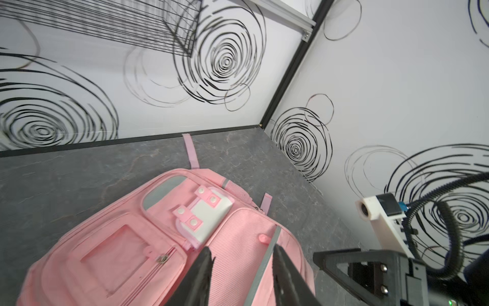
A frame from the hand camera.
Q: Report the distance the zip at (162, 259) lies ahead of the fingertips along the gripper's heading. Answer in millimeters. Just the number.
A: 109
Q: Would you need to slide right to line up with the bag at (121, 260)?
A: no
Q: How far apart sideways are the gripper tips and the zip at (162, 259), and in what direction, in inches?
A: left 4.9
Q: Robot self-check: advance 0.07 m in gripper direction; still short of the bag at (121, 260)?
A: yes
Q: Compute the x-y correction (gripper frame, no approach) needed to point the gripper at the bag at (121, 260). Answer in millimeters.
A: left 188; down 168
